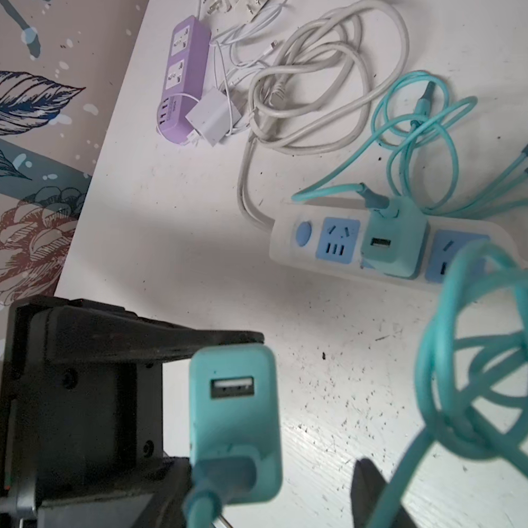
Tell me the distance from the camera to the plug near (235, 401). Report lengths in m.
~0.100 metres
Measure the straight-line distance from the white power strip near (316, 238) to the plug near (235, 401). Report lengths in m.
~0.216 metres
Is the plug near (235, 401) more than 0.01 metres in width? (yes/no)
Yes
